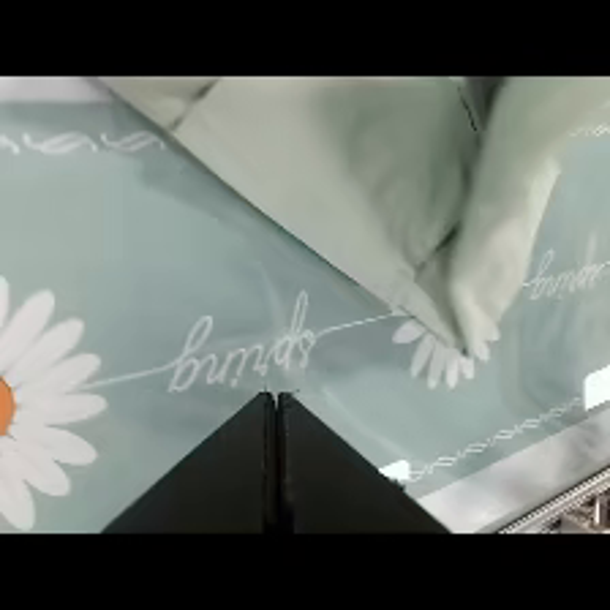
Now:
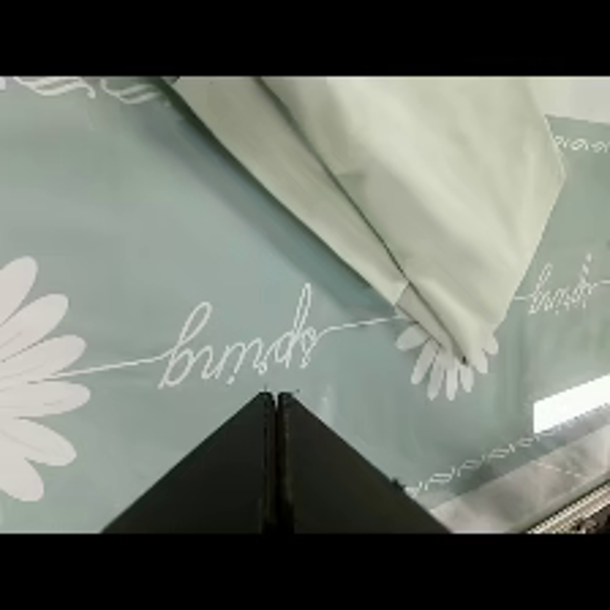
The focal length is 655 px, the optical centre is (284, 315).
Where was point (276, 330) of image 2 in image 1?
[275, 335]
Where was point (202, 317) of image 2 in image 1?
[205, 329]
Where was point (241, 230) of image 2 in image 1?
[236, 247]
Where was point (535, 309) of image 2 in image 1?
[537, 294]
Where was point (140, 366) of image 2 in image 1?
[149, 375]
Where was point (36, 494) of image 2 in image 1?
[65, 490]
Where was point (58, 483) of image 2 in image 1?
[83, 480]
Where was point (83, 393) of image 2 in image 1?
[99, 402]
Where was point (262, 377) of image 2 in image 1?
[263, 377]
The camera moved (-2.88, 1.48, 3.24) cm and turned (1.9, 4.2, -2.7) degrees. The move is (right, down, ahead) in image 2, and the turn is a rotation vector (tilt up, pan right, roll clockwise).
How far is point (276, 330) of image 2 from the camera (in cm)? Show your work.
In image 1: (275, 335)
Lens distortion: small
Corrected for the turn = (275, 335) rotated by (-1.9, -4.2, 2.7) degrees = (225, 355)
Parallax in x = 225 - 276 = -51 px
Pixels from centre = 225 - 284 = -59 px
Depth = (focal length · move right - pixels from centre · move ahead) / parallax = (655 · (-2.88) - (-59) · 3.24) / (-51) = (-1886.4 - (-191.16)) / (-51) = -1695.24 / (-51) = 33.2 cm
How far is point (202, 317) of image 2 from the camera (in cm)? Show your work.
In image 1: (205, 329)
Lens distortion: small
Corrected for the turn = (205, 329) rotated by (-1.9, -4.2, 2.7) degrees = (155, 346)
Parallax in x = 155 - 202 = -47 px
Pixels from centre = 155 - 284 = -129 px
Depth = (focal length · move right - pixels from centre · move ahead) / parallax = (655 · (-2.88) - (-129) · 3.24) / (-47) = (-1886.4 - (-417.96)) / (-47) = -1468.44 / (-47) = 31.2 cm
